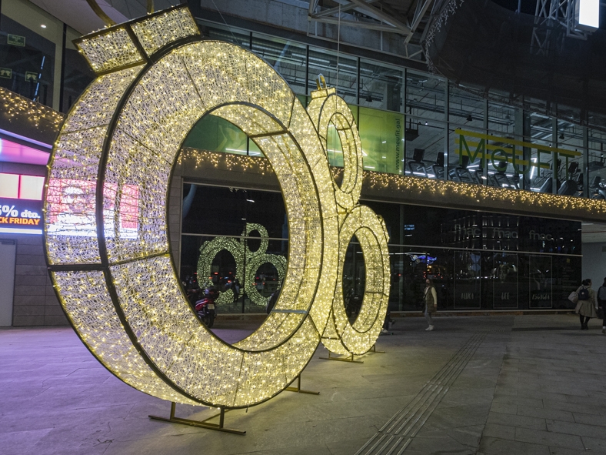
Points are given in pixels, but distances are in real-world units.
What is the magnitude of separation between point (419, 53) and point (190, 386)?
17561 mm

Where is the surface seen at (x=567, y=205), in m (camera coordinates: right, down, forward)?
(10.40, -0.88, 20.15)

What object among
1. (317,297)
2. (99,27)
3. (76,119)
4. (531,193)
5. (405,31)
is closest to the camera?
(76,119)

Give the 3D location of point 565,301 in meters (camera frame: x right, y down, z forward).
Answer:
(11.13, 3.13, 21.69)

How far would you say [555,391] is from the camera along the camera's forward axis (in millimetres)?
6719

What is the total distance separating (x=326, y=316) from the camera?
6.53 m

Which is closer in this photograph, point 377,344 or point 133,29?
point 133,29

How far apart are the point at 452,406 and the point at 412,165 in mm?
13567

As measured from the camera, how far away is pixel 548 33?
1295 cm

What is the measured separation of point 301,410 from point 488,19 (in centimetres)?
1171

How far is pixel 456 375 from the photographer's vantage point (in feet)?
25.2

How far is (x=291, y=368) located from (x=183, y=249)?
9.62 m

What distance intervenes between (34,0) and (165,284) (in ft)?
34.8

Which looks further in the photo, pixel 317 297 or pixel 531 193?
pixel 531 193

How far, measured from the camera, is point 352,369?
787cm

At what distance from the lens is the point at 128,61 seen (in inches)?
156

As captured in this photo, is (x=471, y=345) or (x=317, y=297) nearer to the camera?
(x=317, y=297)

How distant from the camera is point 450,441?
459cm

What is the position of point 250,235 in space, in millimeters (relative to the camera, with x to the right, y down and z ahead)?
(-1579, 255, 15623)

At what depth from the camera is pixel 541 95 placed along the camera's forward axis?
13.8m

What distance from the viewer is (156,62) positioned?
3963 mm

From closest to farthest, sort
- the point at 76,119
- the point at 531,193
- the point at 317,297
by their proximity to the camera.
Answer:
1. the point at 76,119
2. the point at 317,297
3. the point at 531,193

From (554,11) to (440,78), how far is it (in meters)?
7.33
